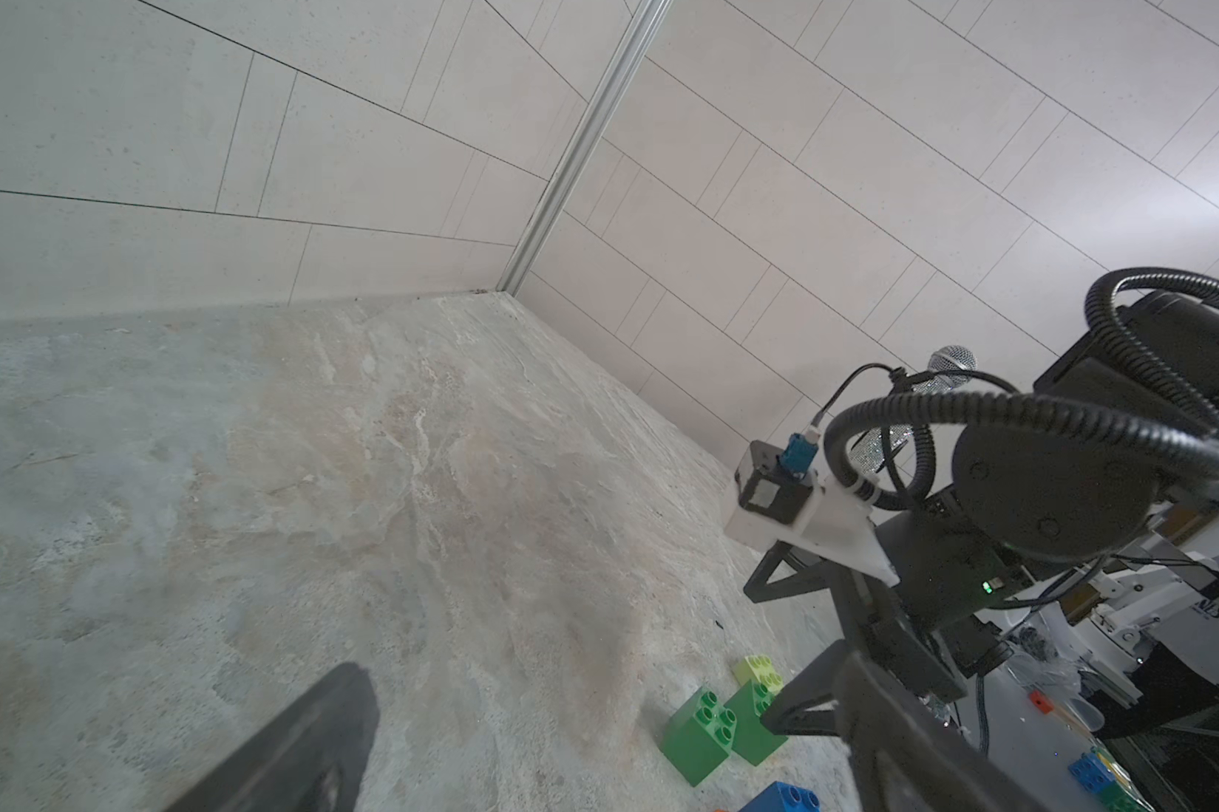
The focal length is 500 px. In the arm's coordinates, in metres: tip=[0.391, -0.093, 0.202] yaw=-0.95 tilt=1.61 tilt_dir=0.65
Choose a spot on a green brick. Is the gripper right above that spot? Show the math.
Green brick: pixel (696, 742)
Going straight down, the gripper lands: below the image
Error right in the image: about 0.167 m
Error up in the image: about 0.141 m
Image right, in the arm's axes = (cos(yaw), sin(yaw)) = (cos(-0.95), sin(-0.95)) = (0.582, -0.813)
Image up, in the arm's axes = (-sin(yaw), cos(yaw)) = (0.813, 0.582)
Move = error right * image right + error up * image up = 0.167 * (0.582, -0.813) + 0.141 * (0.813, 0.582) = (0.212, -0.054) m
Goal = tip + move = (0.391, -0.093) + (0.212, -0.054) = (0.603, -0.147) m
Distance to move = sqrt(0.212^2 + (-0.054)^2) = 0.219 m
Lined up (within 0.02 m)? 0.219 >= 0.02, so no
